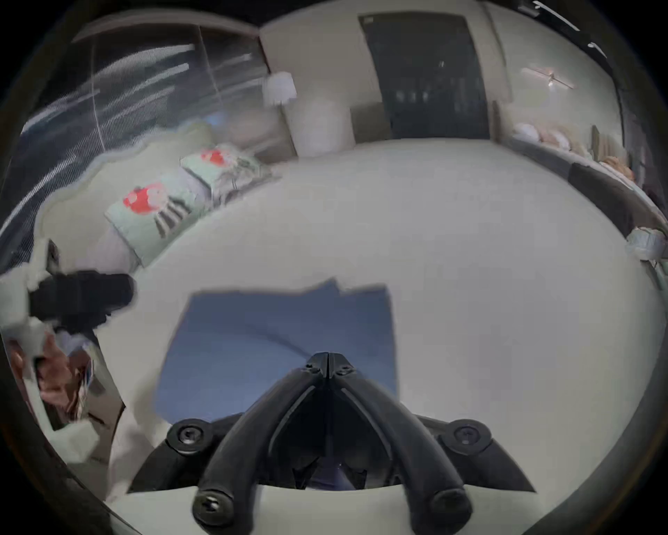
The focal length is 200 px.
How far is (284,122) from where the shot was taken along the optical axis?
219.2 centimetres

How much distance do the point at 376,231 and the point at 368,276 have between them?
0.094 metres

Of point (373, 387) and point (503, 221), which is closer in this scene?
point (373, 387)

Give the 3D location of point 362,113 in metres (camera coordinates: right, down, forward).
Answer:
(0.278, -1.506, 1.528)

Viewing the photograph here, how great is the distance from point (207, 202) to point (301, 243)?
0.670m

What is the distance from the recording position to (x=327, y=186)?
0.526 m

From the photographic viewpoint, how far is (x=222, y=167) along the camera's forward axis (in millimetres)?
869

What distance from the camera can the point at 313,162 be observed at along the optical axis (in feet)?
2.993

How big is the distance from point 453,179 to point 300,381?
505 mm

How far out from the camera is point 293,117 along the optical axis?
7.250 feet

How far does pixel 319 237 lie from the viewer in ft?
1.045

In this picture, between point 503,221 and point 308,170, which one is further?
point 308,170

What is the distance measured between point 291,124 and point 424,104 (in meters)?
1.834

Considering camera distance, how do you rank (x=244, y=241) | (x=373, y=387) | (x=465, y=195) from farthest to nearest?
(x=244, y=241)
(x=465, y=195)
(x=373, y=387)

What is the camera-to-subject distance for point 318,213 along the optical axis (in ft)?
1.297

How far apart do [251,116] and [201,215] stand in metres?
1.775

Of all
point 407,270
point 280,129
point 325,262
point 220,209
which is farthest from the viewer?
point 280,129

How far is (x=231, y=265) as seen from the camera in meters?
0.333

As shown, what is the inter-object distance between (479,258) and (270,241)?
338 mm

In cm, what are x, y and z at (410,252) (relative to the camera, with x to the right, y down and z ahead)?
(9.7, -2.0, 24.1)

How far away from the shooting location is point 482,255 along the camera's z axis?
204 millimetres

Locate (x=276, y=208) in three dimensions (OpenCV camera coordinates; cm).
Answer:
(-15.4, -15.9, 49.4)

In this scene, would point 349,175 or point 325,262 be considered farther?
point 349,175
